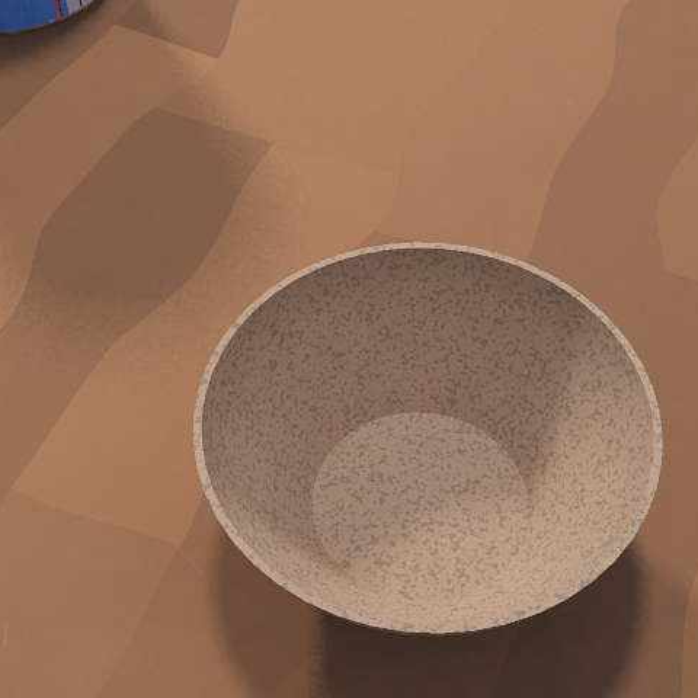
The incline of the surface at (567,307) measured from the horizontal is 72°.
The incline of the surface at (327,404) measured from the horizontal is 54°.
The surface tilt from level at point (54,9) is 90°.
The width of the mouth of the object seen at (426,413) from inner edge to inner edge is 9.6cm.
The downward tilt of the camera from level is 52°.
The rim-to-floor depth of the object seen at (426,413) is 3.7cm.
